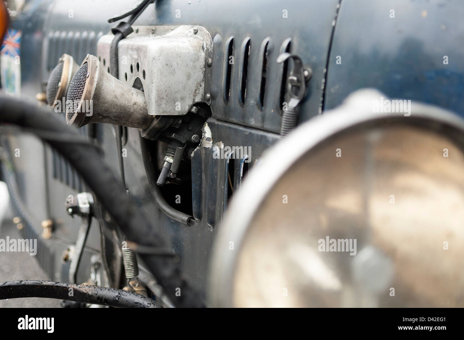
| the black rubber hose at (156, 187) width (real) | 19 mm. |
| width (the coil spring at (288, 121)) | 22 mm. |
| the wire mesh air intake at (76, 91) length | 100 mm. |
